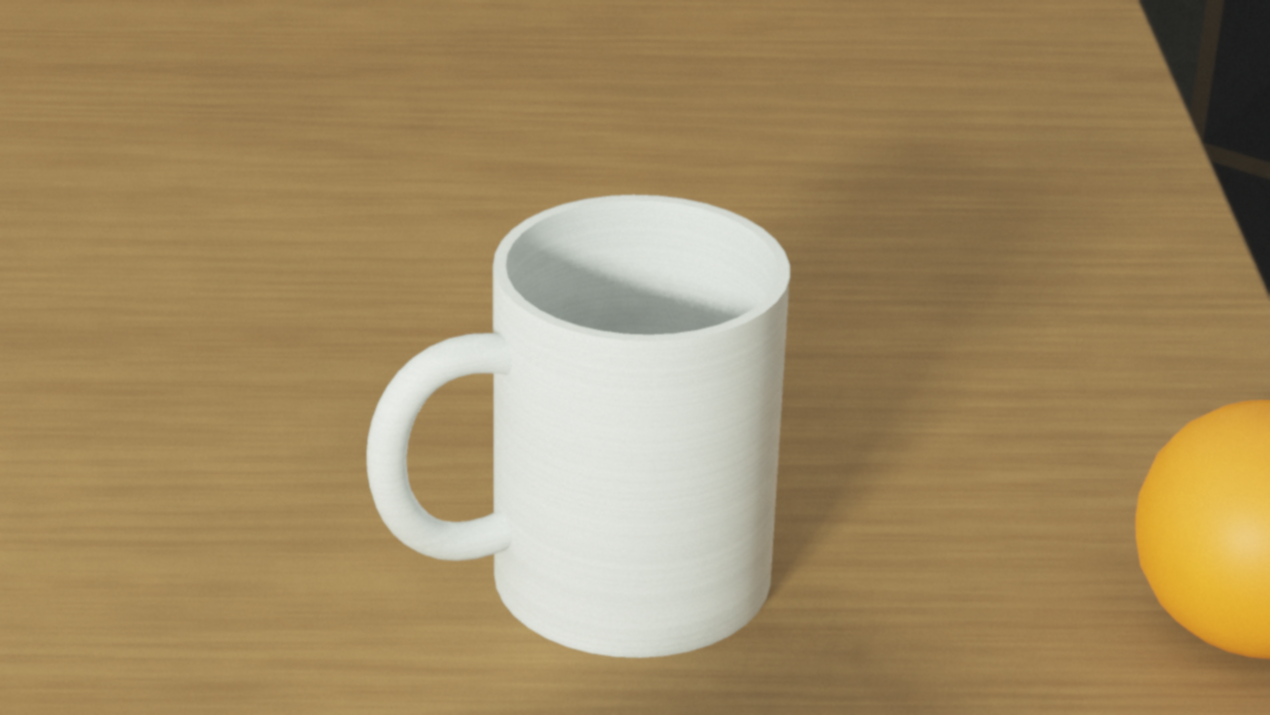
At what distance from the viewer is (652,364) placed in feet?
2.182

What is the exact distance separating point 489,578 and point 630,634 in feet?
0.169

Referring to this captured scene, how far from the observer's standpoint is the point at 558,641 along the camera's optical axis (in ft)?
2.349

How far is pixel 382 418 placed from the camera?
2.239 ft

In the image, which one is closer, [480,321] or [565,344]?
[565,344]

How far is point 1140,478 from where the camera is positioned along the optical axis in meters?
0.790

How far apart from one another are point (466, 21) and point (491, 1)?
0.83 inches

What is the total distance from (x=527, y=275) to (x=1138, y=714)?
19.5 cm

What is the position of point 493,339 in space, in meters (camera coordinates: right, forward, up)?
(-0.036, 0.685, 0.005)

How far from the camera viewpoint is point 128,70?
1.006 meters

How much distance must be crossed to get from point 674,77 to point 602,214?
0.296m

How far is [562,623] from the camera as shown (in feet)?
2.337

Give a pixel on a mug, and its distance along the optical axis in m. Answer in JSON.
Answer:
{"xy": [616, 425], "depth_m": 0.675}

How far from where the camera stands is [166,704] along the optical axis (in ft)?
2.265

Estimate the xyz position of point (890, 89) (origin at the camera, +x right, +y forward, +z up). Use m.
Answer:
(0.095, 1.007, 0.099)

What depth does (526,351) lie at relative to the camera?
2.225 ft

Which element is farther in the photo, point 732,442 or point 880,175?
point 880,175

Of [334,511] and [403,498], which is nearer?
[403,498]
